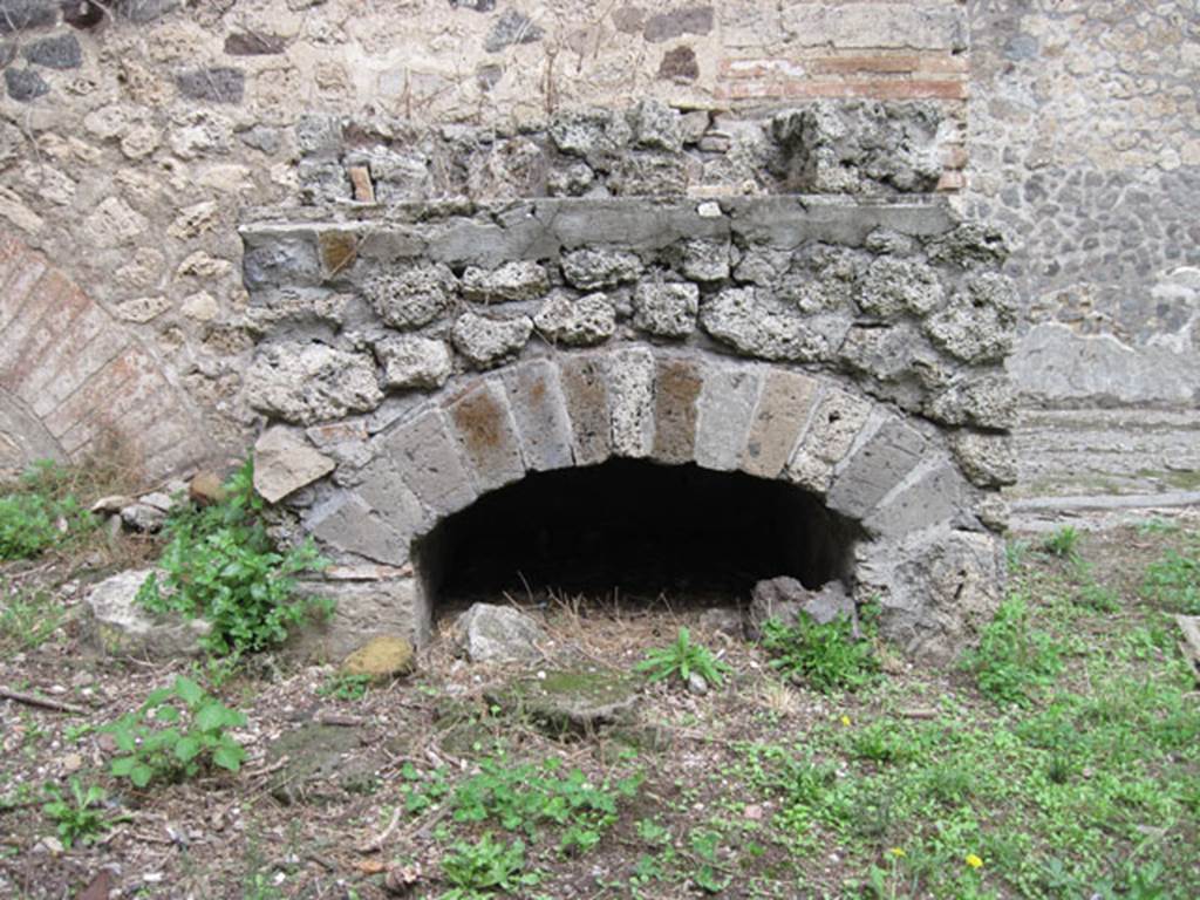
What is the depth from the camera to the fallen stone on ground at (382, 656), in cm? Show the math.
Edge pixels: (341, 673), (414, 647)
Real size across the line of sight ≈ 24.9 cm
Size in pixels = √((414 − 341)² + (673 − 647)²) = 77 px
Focal length ≈ 1030 px
Depth = focal length × real size ÷ size in pixels = 1030 × 24.9 ÷ 77 = 333.1 cm
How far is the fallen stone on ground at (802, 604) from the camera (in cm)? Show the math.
Edge pixels: (747, 616), (855, 602)
Real size across the line of sight ≈ 38.0 cm
Size in pixels = √((855 − 747)² + (616 − 602)²) = 109 px
Depth = focal length × real size ÷ size in pixels = 1030 × 38.0 ÷ 109 = 359.1 cm
